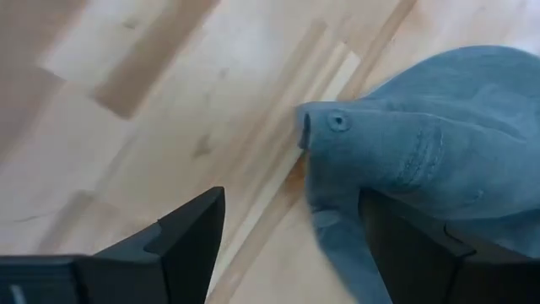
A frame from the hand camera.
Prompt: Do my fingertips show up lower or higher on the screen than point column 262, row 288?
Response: higher

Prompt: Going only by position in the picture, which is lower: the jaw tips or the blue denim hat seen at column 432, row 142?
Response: the jaw tips

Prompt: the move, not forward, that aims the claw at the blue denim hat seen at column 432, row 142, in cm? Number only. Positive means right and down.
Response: 5.6, -2.2

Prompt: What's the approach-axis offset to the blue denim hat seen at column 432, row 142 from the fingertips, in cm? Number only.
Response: 1.0

